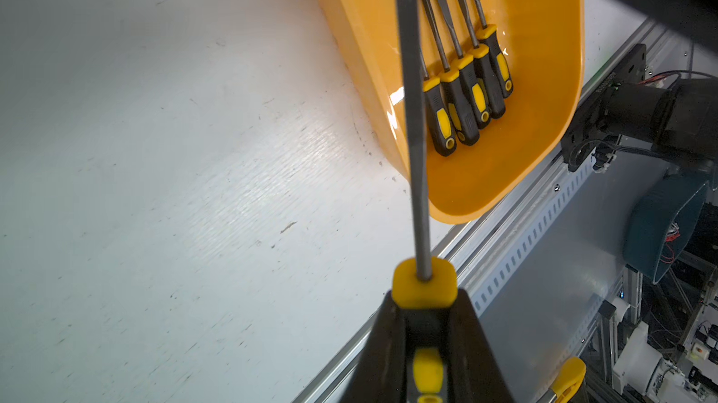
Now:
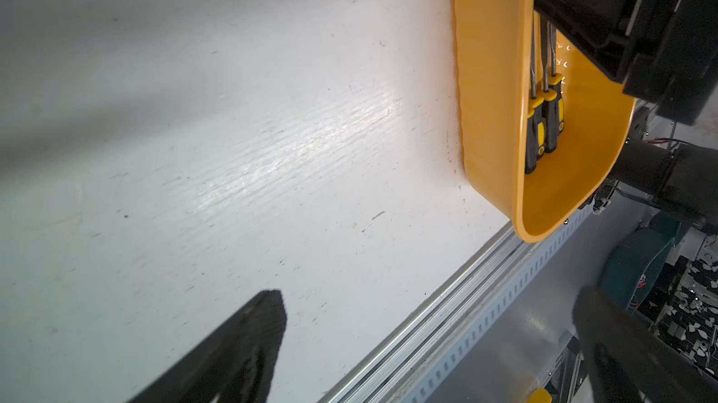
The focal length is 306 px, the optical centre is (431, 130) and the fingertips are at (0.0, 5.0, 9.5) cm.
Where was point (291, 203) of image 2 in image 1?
[160, 236]
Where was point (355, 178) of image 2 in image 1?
[240, 195]
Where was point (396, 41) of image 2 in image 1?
[241, 38]
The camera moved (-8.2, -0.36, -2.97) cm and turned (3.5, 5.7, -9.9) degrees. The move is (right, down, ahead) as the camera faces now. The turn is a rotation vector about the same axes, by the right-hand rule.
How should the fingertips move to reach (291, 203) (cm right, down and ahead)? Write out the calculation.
In image 1: (160, 236)
Lens distortion: small
Corrected for the turn = (160, 236) rotated by (-3.5, -5.7, 9.9) degrees = (75, 212)
Parallax in x = 75 - 291 = -216 px
Pixels from centre = 75 - 431 = -356 px
Depth = (focal length · move right - pixels from centre · move ahead) / parallax = (306 · (-8.2) - (-356) · (-2.97)) / (-216) = (-2509.2 - 1057.32) / (-216) = -3566.52 / (-216) = 16.5 cm
Right of the camera ≈ -7.6 cm
Down from the camera ≈ 3.7 cm
Offset = (right, down, depth) - fingertips = (-7.6, 3.7, 16.5) - (0.0, 5.0, 9.5) = (-7.6, -1.3, 7.0) cm
Between the fingers? no
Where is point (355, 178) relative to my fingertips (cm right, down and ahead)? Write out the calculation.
In image 1: (240, 195)
Lens distortion: small
Corrected for the turn = (240, 195) rotated by (-3.5, -5.7, 9.9) degrees = (181, 181)
Parallax in x = 181 - 355 = -174 px
Pixels from centre = 181 - 431 = -250 px
Depth = (focal length · move right - pixels from centre · move ahead) / parallax = (306 · (-8.2) - (-250) · (-2.97)) / (-174) = (-2509.2 - 742.5) / (-174) = -3251.7 / (-174) = 18.7 cm
Right of the camera = (x - centre x) · depth / focal length = (355 - 431) · 18.7 / 306 = -4.6 cm
Down from the camera = (y - centre y) · depth / focal length = (178 - 130) · 18.7 / 306 = 2.9 cm
Offset = (right, down, depth) - fingertips = (-4.6, 2.9, 18.7) - (0.0, 5.0, 9.5) = (-4.6, -2.1, 9.2) cm
Between the fingers? no
